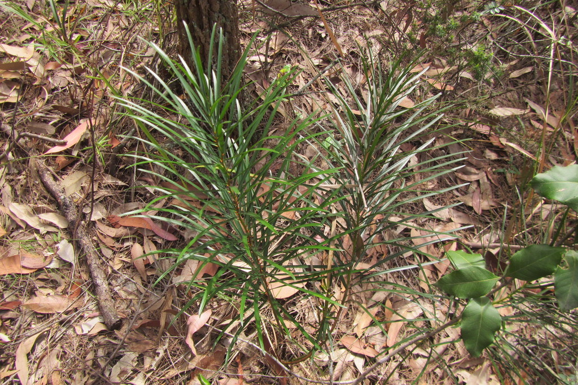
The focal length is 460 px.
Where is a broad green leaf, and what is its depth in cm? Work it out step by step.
Location: (467, 282)
Edge pixels: (435, 285), (499, 279)
Span in the image = sqrt((499 - 435)^2 + (285 - 279)^2) = 64 px
Physical span: about 7.5 cm
Distance = focal length * physical span / span in the image = 460 * 7.5 / 64 = 53.9 cm
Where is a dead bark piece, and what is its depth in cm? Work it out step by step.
Location: (84, 248)
Edge pixels: (37, 160), (119, 327)
Span in the image = sqrt((119 - 37)^2 + (327 - 160)^2) = 186 px
Physical span: about 30.9 cm
Distance = focal length * physical span / span in the image = 460 * 30.9 / 186 = 76.4 cm
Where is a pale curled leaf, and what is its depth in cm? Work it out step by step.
Location: (49, 304)
Edge pixels: (22, 305), (73, 303)
Span in the image = sqrt((73 - 22)^2 + (305 - 303)^2) = 51 px
Physical span: about 8.3 cm
Distance = focal length * physical span / span in the image = 460 * 8.3 / 51 = 74.9 cm
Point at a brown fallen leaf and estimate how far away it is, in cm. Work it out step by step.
Location: (140, 224)
Edge pixels: (106, 217), (176, 237)
Span in the image = sqrt((176 - 106)^2 + (237 - 217)^2) = 73 px
Physical span: about 12.5 cm
Distance = focal length * physical span / span in the image = 460 * 12.5 / 73 = 78.8 cm
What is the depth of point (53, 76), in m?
0.883
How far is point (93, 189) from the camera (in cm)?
79.8
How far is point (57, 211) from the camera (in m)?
0.792
